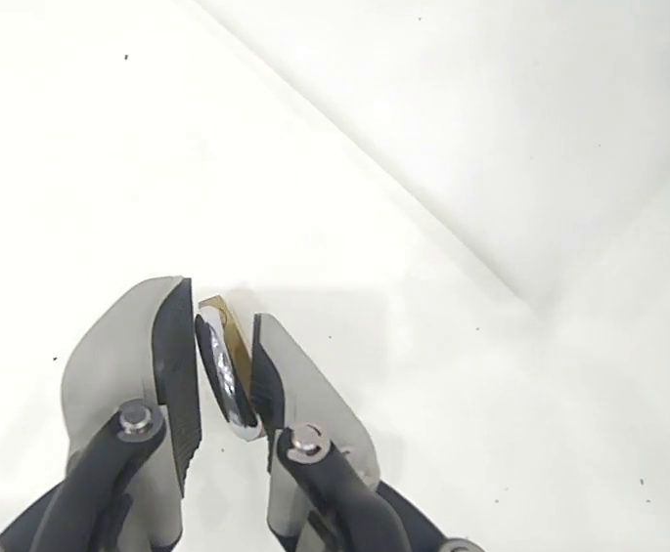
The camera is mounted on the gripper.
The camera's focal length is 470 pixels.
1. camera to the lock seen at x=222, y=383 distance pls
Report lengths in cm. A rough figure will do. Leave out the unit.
10
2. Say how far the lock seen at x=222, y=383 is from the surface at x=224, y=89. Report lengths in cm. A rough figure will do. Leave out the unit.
12
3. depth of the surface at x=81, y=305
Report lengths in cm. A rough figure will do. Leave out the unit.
16
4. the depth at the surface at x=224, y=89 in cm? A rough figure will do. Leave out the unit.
17
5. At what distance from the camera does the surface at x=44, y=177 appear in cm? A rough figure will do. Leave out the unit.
16
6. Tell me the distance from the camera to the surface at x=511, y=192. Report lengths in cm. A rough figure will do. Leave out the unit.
18
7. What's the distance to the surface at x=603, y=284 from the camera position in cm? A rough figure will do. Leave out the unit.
18
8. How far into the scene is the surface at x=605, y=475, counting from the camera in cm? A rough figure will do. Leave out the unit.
18
